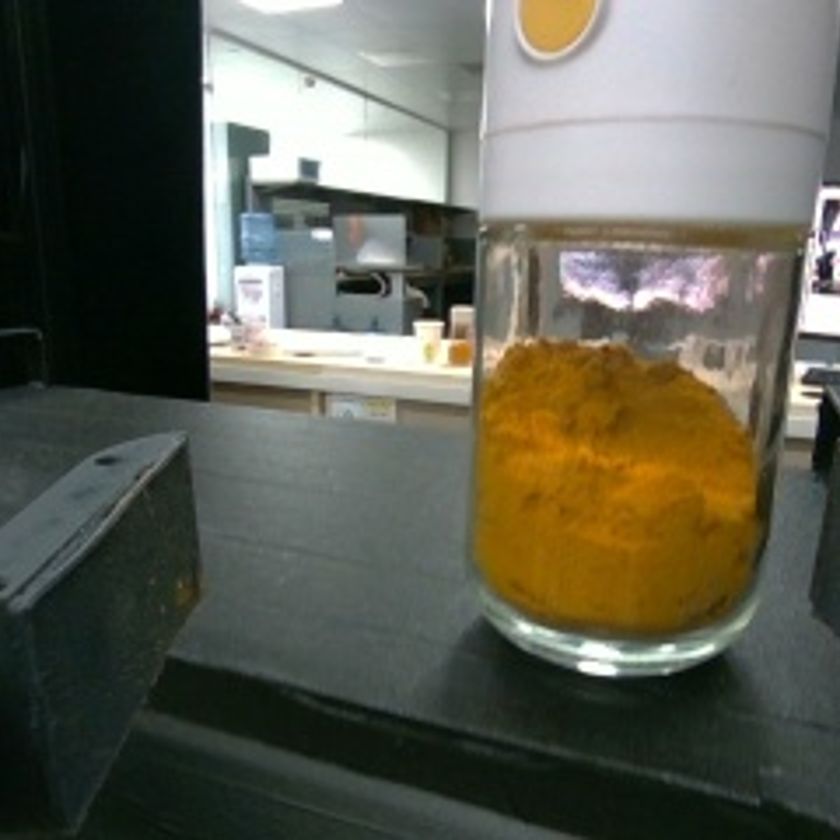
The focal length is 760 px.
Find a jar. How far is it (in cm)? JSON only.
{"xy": [659, 99], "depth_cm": 10.3}
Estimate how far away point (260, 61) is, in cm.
503.6
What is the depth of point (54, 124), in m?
1.318
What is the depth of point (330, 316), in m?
5.104
